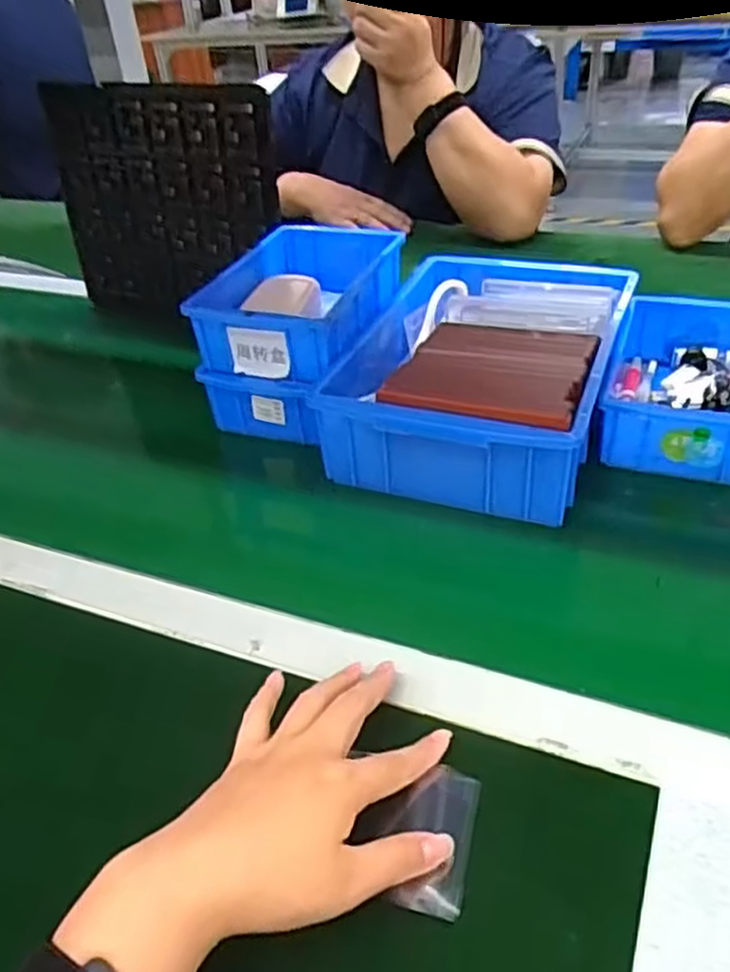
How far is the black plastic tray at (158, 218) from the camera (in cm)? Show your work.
Opposite edges: (63, 203), (278, 203)
True span ≈ 23.8 cm
Span in the image = 278 − 63 = 215 px
Focal length ≈ 740 px
Distance from the camera = focal length × true span / span in the image = 740 × 23.8 / 215 = 81.9 cm
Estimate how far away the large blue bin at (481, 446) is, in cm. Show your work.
Opposite edges: (312, 395), (587, 451)
True span ≈ 24.7 cm
Span in the image = √((587 − 312)² + (451 − 395)²) = 281 px
Distance from the camera = focal length × true span / span in the image = 740 × 24.7 / 281 = 65.0 cm
